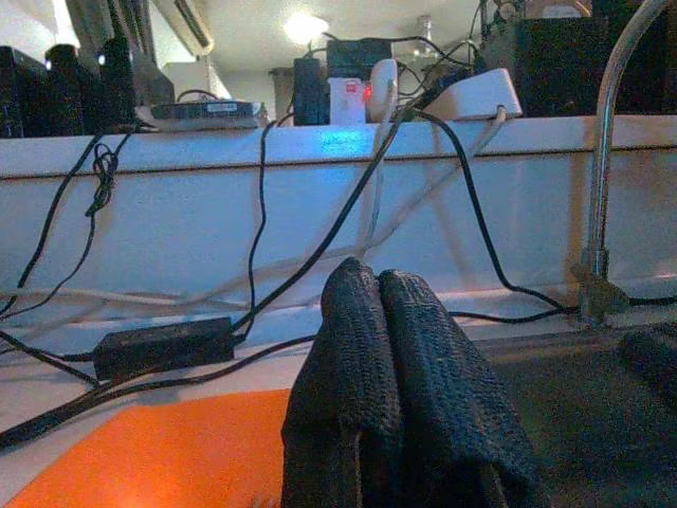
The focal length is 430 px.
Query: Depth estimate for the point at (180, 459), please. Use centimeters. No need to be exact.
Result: 21 centimeters
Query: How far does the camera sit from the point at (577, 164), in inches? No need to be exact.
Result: 19 inches
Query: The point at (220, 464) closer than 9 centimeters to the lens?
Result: No
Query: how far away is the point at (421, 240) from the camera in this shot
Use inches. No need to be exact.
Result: 19 inches
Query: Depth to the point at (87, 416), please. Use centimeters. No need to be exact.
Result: 33 centimeters
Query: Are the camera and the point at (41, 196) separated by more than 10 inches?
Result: Yes
